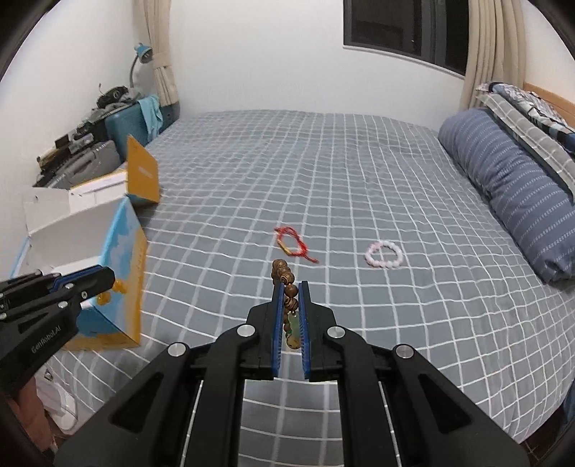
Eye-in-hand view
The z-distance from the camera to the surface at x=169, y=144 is 859 millimeters.
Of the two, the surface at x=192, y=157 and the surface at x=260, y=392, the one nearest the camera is the surface at x=260, y=392.
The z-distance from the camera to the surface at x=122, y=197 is 302 millimeters.
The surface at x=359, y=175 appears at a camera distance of 626 millimeters.
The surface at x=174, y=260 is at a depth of 351 millimeters.
